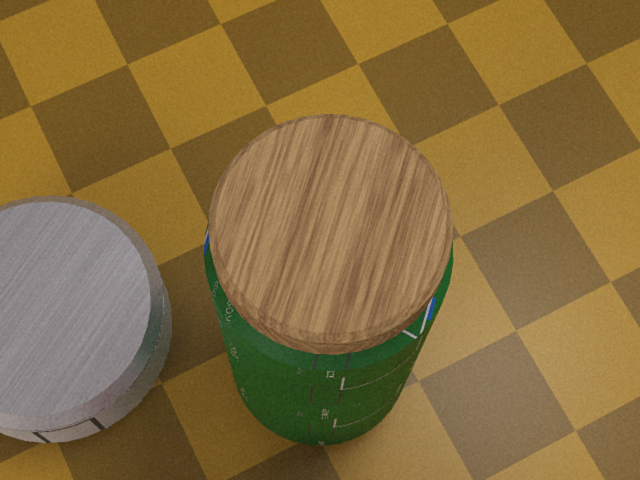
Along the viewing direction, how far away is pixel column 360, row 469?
383 millimetres
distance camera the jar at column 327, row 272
252 millimetres
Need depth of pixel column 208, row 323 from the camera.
400 millimetres
